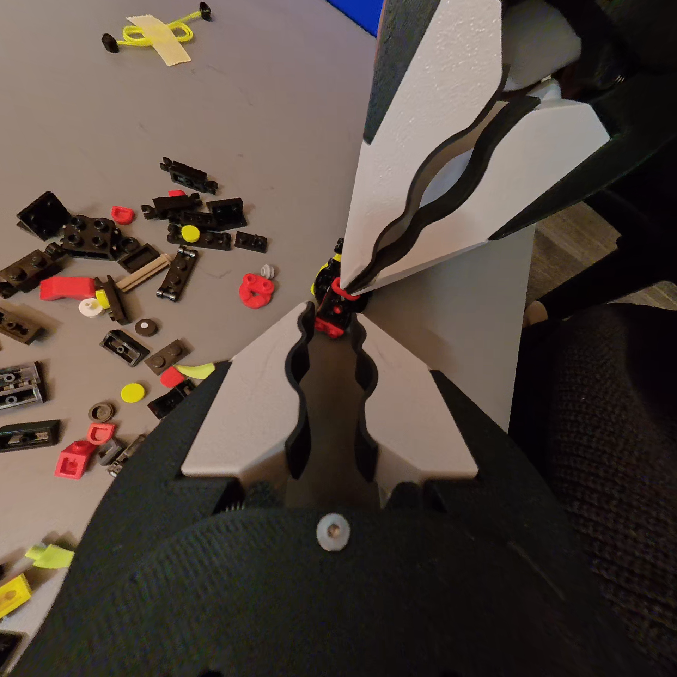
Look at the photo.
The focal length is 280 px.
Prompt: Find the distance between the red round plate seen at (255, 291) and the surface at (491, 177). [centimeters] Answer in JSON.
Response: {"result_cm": 11.0}

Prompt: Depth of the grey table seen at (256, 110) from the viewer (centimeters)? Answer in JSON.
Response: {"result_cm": 18.0}

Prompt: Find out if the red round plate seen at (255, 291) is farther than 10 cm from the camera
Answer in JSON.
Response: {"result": true}

